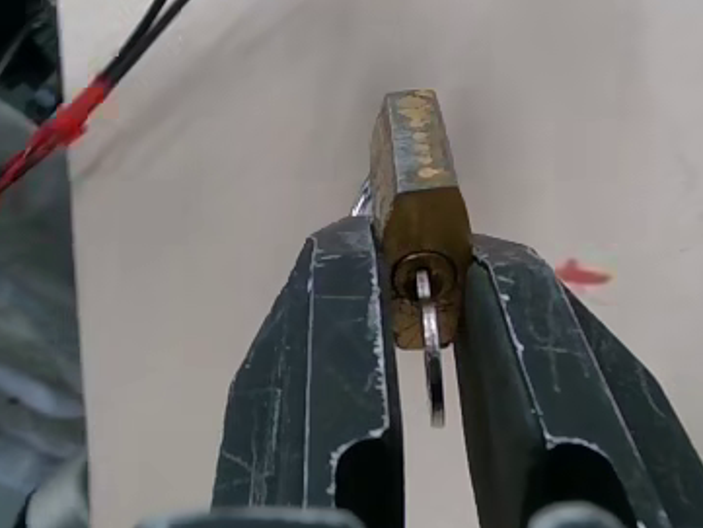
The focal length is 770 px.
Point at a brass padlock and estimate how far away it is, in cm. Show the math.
Position in the image: (421, 199)
Endpoints: (374, 227), (466, 211)
Size in pixels = √((466 - 374)² + (227 - 211)²) = 93 px
Real size ≈ 1.1 cm
Distance = focal length × real size / size in pixels = 770 × 1.1 / 93 = 9.1 cm
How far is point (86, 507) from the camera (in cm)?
41.8
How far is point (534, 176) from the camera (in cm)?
23.9
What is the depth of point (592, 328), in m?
0.074
